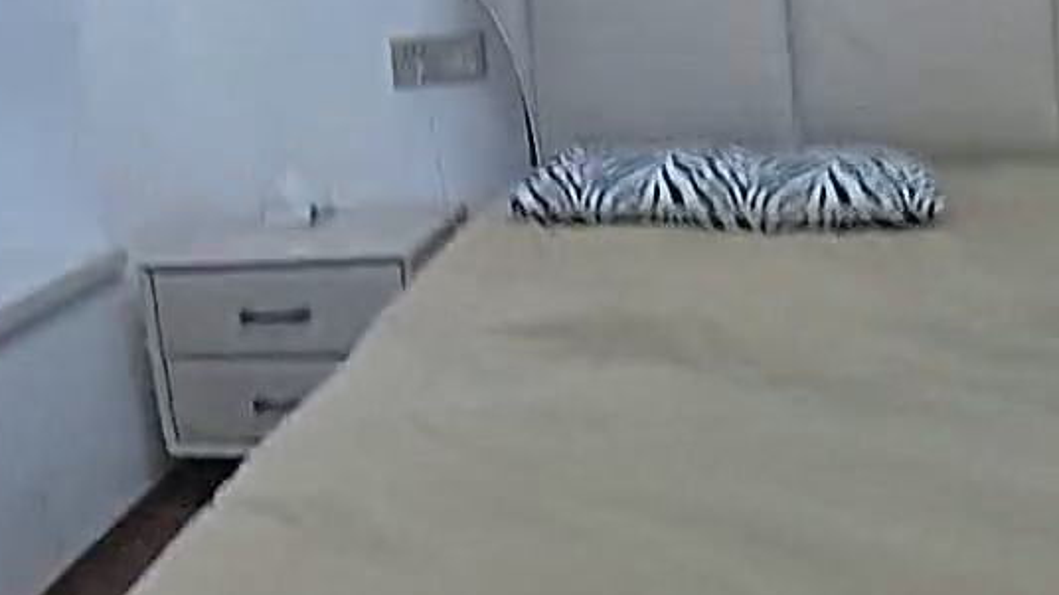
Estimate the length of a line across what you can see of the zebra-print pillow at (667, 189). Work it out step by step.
True size ~ 56.7 cm
Opposite edges: (518, 189), (937, 189)
Apparent size = 937 - 518 = 419 px
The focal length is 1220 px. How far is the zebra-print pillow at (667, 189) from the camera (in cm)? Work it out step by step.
Distance from the camera = focal length * true size / apparent size = 1220 * 56.7 / 419 = 165.1 cm
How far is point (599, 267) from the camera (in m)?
1.37
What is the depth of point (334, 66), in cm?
213.3
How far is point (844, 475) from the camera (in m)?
0.76
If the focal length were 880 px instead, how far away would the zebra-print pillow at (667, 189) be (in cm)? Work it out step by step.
Distance from the camera = focal length * true size / apparent size = 880 * 56.7 / 419 = 119.1 cm
